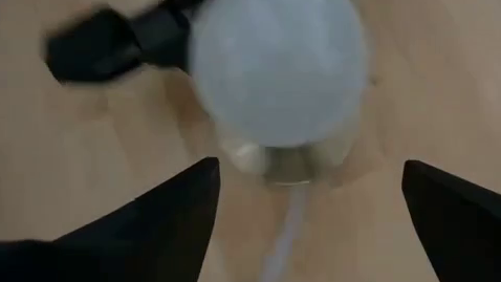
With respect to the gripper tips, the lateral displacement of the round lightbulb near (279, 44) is 1.0 cm left.
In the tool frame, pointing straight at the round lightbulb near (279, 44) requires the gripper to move up.
